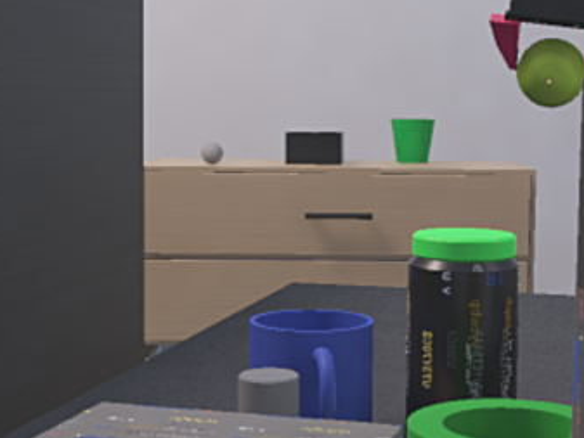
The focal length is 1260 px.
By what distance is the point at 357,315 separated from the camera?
84.4cm

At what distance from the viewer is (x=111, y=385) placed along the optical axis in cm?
98.5

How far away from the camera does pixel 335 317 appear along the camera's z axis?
85.7 centimetres

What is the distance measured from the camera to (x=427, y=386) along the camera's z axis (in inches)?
31.73

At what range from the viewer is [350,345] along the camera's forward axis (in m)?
0.792

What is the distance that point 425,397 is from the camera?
0.808m
